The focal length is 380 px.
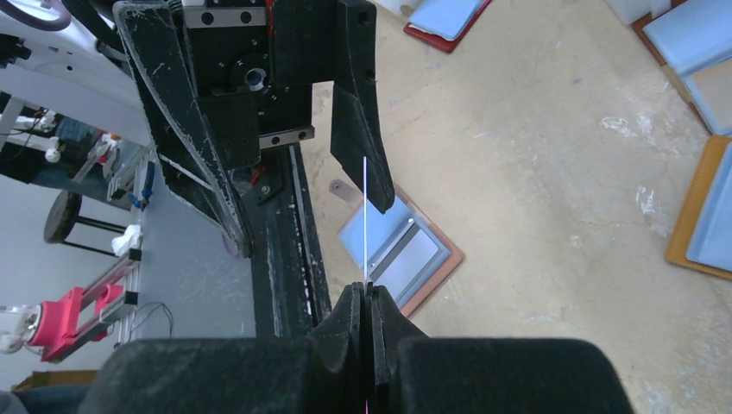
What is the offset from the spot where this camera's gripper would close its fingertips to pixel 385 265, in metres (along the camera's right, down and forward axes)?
(0.017, 0.027, 0.292)

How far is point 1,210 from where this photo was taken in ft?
7.825

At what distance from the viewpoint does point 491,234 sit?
38.4cm

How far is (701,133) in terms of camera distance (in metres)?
0.299

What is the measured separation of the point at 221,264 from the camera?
66.3 cm

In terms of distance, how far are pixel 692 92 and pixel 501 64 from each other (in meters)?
0.188

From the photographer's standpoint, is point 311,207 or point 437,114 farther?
point 311,207

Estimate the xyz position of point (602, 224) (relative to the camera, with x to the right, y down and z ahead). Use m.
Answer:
(0.201, 0.012, 0.324)

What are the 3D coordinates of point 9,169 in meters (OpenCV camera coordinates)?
(-1.518, -0.174, 1.547)

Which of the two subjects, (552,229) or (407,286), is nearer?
(552,229)

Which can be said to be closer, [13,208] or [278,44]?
[278,44]

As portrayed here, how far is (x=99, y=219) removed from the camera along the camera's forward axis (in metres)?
2.238

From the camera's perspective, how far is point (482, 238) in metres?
0.388

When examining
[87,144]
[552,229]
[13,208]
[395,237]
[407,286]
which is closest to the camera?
[552,229]

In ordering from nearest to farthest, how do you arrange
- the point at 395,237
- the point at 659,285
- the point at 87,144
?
the point at 659,285, the point at 395,237, the point at 87,144

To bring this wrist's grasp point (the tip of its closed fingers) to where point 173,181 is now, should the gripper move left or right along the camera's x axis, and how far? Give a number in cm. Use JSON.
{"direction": "left", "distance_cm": 11.2}

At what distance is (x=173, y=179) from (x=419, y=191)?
29.5 cm

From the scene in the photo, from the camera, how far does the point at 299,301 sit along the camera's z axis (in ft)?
1.715

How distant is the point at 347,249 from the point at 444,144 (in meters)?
0.180

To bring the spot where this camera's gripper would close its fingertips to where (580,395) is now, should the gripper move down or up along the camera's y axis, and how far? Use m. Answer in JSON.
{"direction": "up", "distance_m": 0.021}

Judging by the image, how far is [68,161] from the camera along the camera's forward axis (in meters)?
1.589

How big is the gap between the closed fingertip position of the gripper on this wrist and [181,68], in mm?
138

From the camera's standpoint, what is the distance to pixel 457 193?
0.421 metres

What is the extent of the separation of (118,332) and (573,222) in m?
0.992

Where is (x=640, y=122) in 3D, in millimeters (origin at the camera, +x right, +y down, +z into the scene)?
(238, -79, 329)

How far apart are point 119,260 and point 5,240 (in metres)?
2.153

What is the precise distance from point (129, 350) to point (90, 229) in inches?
117.67
